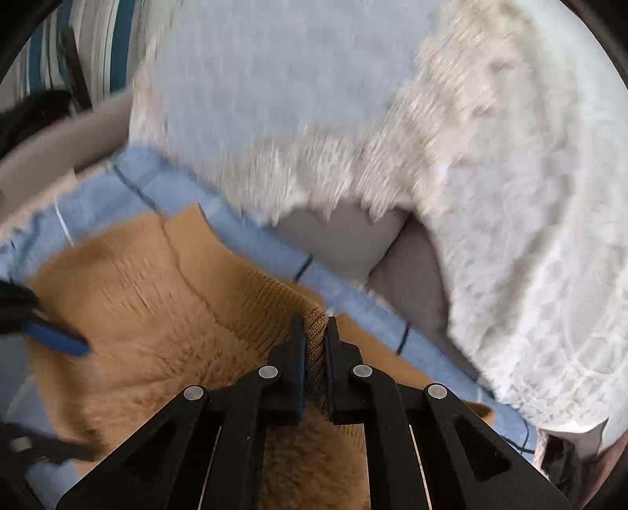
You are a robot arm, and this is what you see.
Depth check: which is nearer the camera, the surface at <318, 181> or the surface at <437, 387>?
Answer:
The surface at <437, 387>.
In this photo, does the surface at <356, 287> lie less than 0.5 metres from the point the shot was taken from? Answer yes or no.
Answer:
Yes.
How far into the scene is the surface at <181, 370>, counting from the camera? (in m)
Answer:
Approx. 0.147 metres.
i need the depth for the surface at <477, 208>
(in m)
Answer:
Approx. 0.206 metres.
